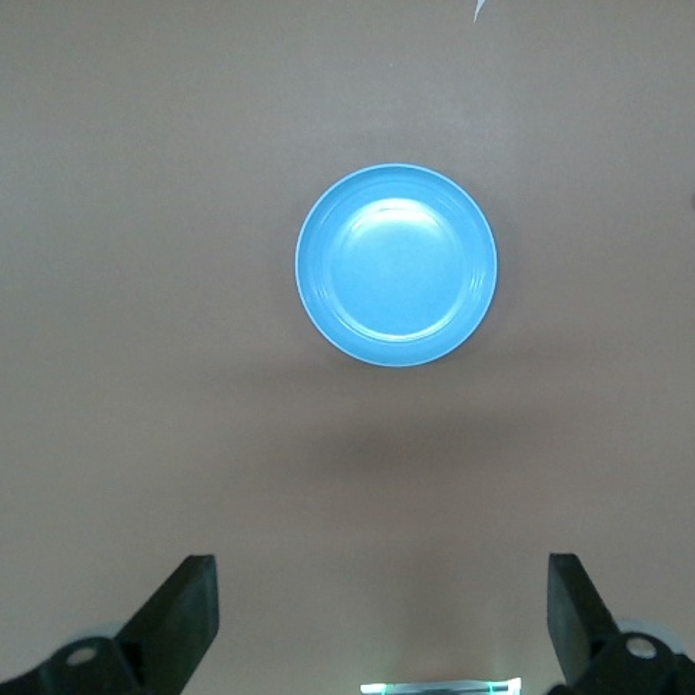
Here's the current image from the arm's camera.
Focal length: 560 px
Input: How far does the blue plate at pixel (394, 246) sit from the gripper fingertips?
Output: Around 43 cm to the blue plate at pixel (394, 246).
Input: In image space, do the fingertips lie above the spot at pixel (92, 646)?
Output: Yes.
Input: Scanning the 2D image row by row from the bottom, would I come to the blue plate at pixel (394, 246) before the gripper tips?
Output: No.
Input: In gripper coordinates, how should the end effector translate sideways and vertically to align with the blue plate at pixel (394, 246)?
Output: Aligning the claw with the blue plate at pixel (394, 246) in the gripper frame takes 2 cm left and 13 cm up.
